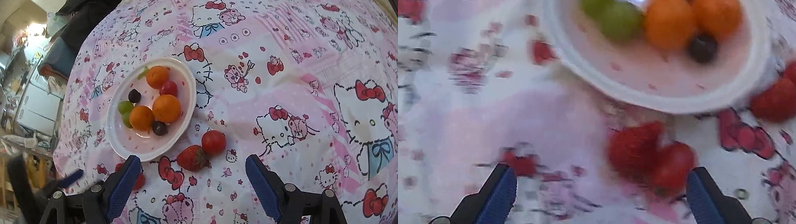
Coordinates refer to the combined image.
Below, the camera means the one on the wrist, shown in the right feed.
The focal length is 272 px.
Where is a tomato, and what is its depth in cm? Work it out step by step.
Location: (672, 166)
Edges: (660, 195), (683, 143)
Size in the image = √((683 - 660)² + (195 - 143)²) = 57 px
Real size ≈ 3.5 cm
Depth = focal length × real size / size in the image = 272 × 3.5 / 57 = 16.7 cm
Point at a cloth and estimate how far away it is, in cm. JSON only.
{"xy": [423, 80], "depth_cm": 17.7}
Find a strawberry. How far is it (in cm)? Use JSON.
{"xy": [634, 151], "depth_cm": 15.3}
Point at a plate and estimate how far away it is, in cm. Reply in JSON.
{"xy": [716, 83], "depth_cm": 19.2}
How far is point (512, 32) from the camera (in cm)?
19.5
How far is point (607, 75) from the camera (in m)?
0.185
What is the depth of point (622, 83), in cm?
18.5
